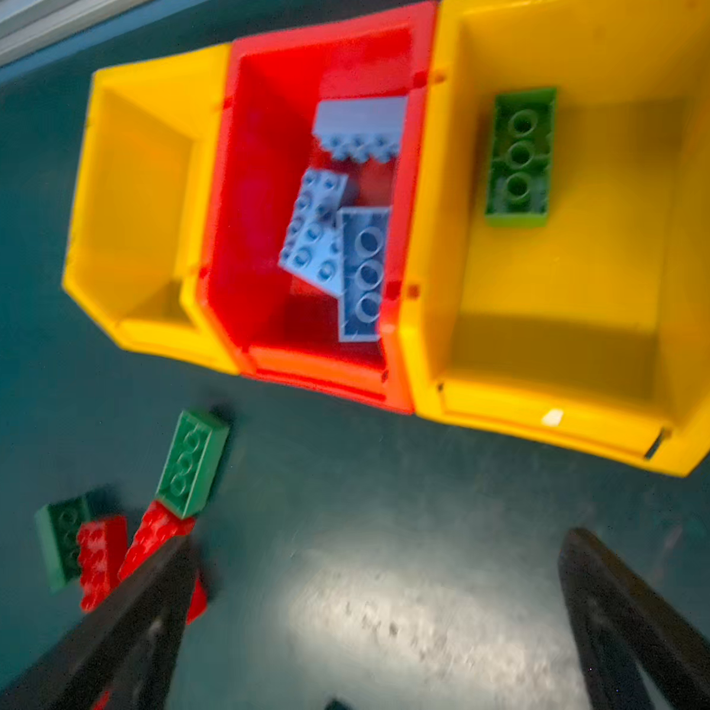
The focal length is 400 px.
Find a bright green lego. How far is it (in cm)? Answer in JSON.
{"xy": [523, 112], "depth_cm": 20.3}
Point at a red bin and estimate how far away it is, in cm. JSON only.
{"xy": [362, 57], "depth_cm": 20.1}
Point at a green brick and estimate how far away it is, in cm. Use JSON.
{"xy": [58, 519], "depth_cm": 33.9}
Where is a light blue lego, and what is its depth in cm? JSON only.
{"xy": [358, 126], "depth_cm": 23.4}
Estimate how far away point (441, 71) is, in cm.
16.9
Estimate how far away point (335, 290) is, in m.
0.227
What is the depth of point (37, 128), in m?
0.426
